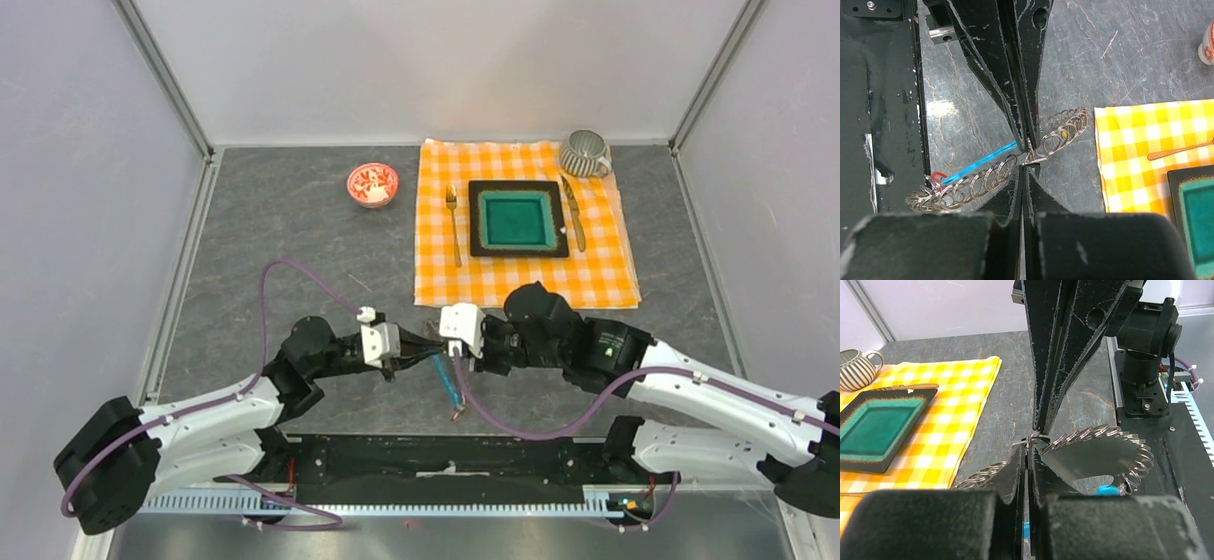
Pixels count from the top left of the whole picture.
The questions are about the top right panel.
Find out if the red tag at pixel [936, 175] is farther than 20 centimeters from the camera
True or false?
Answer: True
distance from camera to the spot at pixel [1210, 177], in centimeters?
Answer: I'd estimate 39.6 centimeters.
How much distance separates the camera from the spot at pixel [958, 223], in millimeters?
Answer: The spot at pixel [958, 223] sits about 33 millimeters away.
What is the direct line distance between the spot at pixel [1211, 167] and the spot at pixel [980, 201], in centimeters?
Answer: Close to 39.4 centimeters.
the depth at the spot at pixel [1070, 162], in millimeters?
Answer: I'd say 357 millimeters.
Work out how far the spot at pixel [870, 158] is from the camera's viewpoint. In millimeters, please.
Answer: It's about 290 millimeters away.
